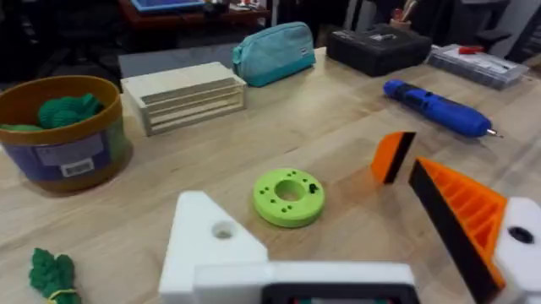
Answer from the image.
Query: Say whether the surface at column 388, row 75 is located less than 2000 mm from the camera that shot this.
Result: yes
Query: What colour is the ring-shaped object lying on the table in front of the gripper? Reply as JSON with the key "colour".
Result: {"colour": "green"}
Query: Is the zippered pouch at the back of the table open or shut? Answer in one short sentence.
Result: The pouch is shut.
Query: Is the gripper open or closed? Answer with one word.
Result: Open
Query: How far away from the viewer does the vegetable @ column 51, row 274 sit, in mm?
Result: 273 mm
